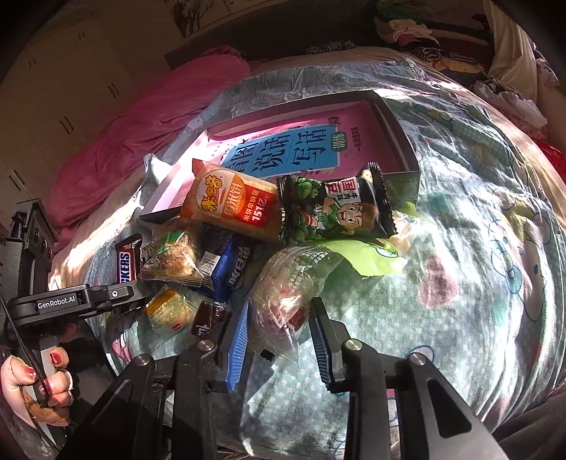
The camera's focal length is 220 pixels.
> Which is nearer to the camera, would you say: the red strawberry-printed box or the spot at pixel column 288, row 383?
Not in the image.
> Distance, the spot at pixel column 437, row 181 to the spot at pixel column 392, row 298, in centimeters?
About 12.4 centimeters.
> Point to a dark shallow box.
column 403, row 138
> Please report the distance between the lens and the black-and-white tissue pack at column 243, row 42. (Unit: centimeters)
Can't see any black-and-white tissue pack.
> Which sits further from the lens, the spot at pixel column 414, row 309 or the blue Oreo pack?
The blue Oreo pack.
